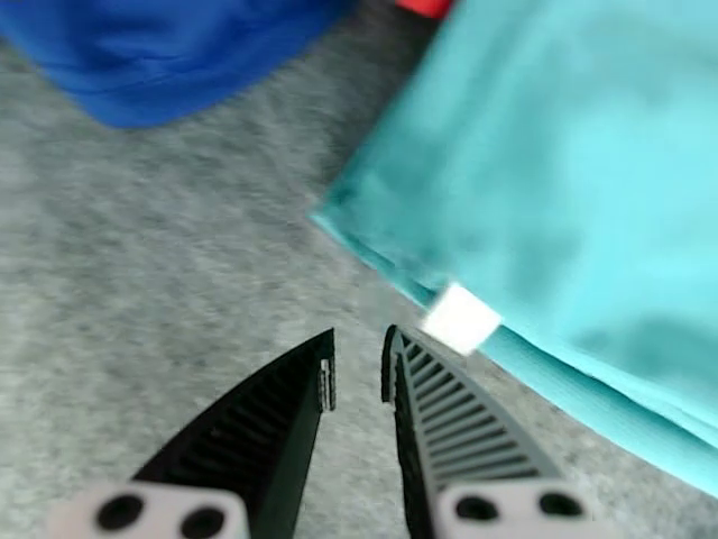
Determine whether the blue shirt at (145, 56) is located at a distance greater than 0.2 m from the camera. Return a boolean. False
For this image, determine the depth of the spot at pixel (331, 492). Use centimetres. About 15.7 cm from the camera.
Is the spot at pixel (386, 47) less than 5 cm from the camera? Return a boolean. False
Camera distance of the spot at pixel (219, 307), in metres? Roughly 0.146 m.
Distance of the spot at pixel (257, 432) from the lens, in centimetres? 9.3 cm.
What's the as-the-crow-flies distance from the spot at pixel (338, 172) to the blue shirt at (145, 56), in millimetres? My estimate is 53 mm.
